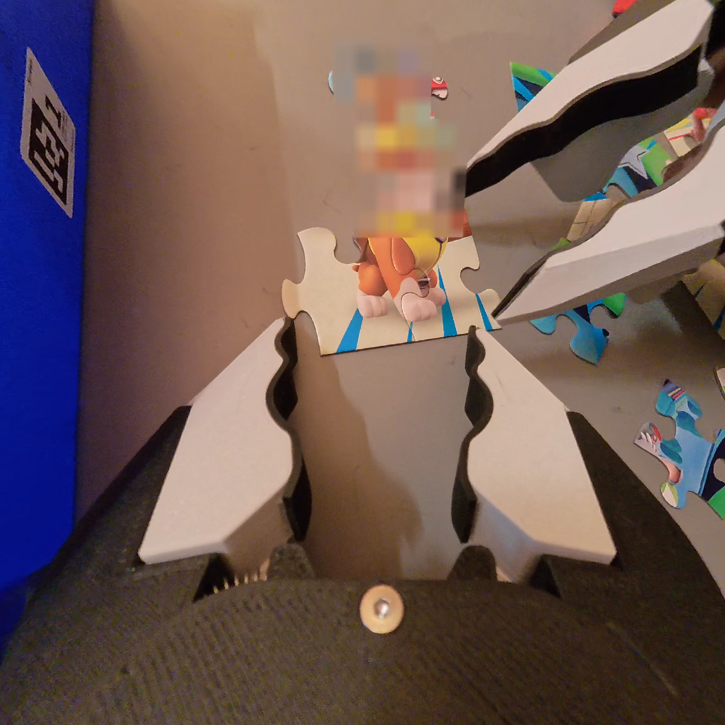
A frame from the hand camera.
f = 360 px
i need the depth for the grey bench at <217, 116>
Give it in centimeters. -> 17.6cm
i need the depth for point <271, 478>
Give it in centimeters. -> 7.5cm
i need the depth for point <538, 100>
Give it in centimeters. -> 13.5cm
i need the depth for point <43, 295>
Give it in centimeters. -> 11.5cm
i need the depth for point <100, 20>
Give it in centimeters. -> 17.8cm
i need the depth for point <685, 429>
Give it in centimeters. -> 17.6cm
